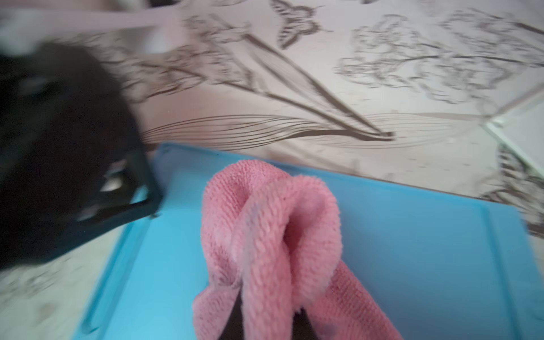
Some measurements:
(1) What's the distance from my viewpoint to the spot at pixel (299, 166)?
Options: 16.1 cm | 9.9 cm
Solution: 16.1 cm
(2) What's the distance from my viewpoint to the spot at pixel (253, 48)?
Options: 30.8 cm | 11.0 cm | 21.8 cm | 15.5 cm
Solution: 21.8 cm
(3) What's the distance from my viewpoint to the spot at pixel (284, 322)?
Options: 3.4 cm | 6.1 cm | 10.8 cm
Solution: 6.1 cm
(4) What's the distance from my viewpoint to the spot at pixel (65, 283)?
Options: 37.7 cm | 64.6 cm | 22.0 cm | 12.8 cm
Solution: 12.8 cm
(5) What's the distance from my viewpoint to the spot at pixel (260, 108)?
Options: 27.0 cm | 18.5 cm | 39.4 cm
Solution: 18.5 cm
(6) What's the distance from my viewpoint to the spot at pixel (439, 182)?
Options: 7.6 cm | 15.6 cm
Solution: 15.6 cm
